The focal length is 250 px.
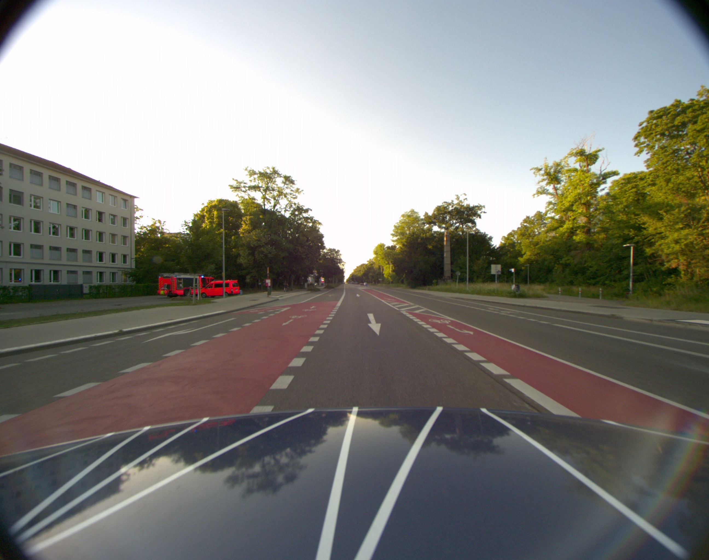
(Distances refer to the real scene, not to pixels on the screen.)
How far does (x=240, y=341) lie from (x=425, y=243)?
5090cm

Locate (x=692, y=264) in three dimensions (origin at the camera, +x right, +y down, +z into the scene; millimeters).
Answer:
(23315, -1302, 17239)

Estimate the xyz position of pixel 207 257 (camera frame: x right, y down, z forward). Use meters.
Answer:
(-10.91, -1.84, 18.32)

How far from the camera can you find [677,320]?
10.2m

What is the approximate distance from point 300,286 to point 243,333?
178 ft

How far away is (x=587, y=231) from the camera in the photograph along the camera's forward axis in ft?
110

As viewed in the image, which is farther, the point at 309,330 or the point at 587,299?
the point at 587,299

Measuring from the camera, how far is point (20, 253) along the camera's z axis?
32.0 meters

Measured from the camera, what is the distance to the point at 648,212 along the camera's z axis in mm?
19851

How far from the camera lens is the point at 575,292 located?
89.3 feet

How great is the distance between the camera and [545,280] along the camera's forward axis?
45129 mm

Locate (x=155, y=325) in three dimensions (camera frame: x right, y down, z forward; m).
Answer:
(-8.67, 1.84, 10.79)

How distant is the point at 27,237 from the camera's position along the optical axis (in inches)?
1241

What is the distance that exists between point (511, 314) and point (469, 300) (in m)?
10.5

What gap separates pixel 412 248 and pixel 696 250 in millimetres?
40148

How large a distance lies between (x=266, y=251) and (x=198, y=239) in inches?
788

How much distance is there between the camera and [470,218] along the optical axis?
51.8 meters

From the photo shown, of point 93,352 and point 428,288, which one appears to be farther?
point 428,288

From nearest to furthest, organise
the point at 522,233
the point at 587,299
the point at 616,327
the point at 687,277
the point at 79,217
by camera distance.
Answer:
the point at 616,327 < the point at 687,277 < the point at 587,299 < the point at 79,217 < the point at 522,233

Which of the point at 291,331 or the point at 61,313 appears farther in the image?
the point at 61,313

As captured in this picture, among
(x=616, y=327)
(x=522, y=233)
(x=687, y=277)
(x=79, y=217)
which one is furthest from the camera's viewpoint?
(x=522, y=233)

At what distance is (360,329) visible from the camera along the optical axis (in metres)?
8.94

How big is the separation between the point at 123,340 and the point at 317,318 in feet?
22.6
